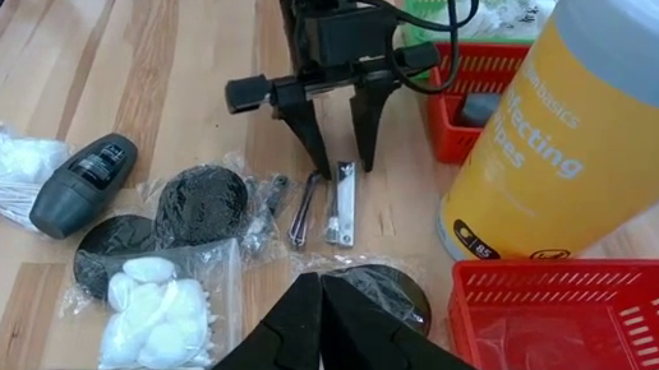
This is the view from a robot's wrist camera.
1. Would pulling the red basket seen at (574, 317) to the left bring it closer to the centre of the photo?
yes
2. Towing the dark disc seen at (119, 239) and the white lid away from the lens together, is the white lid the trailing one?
yes
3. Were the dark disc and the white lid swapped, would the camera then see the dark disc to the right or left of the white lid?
right
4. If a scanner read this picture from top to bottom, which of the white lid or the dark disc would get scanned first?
the white lid
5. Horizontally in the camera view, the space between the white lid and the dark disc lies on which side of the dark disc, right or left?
right
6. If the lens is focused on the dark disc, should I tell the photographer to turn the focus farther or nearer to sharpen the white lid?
nearer
